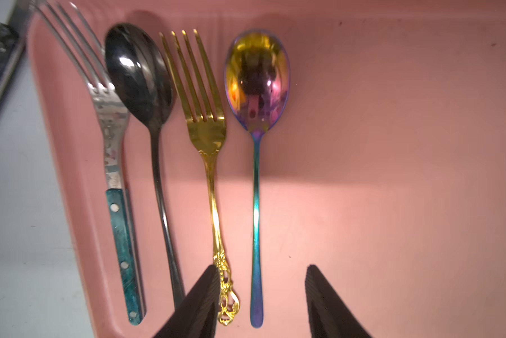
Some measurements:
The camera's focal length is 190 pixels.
Need the vertical delta between the gripper's pointing axis and the black spoon at [140, 75] in gripper coordinates.
A. down by 8.3 centimetres
B. up by 8.3 centimetres
B. up by 8.3 centimetres
Does the teal-handled fork at [113, 145] lie on the left-hand or right-hand side of the gripper?
A. left
B. right
A. left
To aim straight at the teal-handled fork at [113, 145], how far up or down in the end effector's frame should the gripper travel?
A. down by 4.0 centimetres
B. up by 4.0 centimetres
B. up by 4.0 centimetres
you need to point at the gold fork at [208, 140] - up or down in your camera picture?
A. up
B. down
A. up
The distance from the gripper fingertips to the iridescent spoon at [256, 205] is what?
A. 2.9 centimetres
B. 18.1 centimetres
C. 5.3 centimetres
D. 9.8 centimetres
C. 5.3 centimetres
